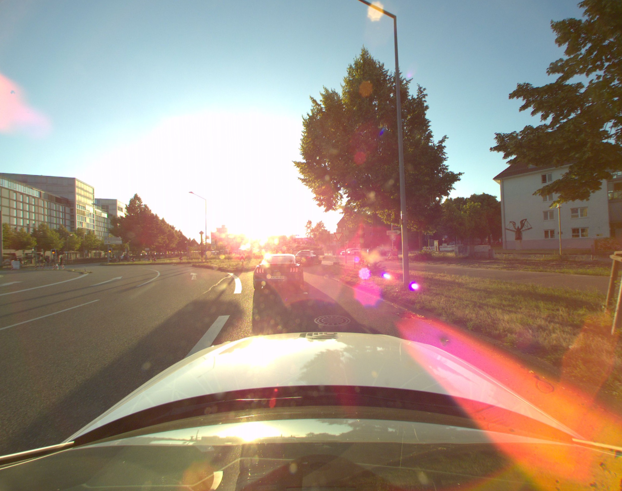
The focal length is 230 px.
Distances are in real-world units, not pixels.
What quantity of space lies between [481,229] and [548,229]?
38991mm

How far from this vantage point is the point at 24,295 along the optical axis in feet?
28.5

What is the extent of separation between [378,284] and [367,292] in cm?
86

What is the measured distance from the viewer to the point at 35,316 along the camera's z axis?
18.6 ft

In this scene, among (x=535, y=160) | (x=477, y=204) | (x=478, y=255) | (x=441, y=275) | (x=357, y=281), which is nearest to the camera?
(x=535, y=160)

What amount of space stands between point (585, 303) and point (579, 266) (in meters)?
10.6

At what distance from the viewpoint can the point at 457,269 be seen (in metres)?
13.0

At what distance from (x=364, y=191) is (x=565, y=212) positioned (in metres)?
40.0

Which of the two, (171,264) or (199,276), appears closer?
(199,276)

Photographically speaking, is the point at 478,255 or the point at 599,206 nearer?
the point at 478,255

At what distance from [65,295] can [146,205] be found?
182 feet

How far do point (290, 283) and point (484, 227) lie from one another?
77848 mm

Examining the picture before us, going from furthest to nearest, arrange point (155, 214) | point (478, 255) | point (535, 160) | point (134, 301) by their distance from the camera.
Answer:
point (155, 214), point (478, 255), point (134, 301), point (535, 160)

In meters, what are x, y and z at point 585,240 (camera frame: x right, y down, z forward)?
(36.25, -0.44, 31.19)

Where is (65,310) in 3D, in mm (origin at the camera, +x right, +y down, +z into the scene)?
(-6652, 1745, 6187)

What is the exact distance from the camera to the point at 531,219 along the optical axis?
35119 mm

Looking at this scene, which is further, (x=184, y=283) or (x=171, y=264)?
(x=171, y=264)

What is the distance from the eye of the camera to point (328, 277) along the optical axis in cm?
1247

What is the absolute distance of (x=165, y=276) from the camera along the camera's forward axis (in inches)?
591

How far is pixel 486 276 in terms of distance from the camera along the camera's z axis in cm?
995

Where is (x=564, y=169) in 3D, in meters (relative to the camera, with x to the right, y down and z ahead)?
(4.07, -1.20, 3.80)

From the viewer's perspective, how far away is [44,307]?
261 inches

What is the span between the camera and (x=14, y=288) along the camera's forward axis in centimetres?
1042
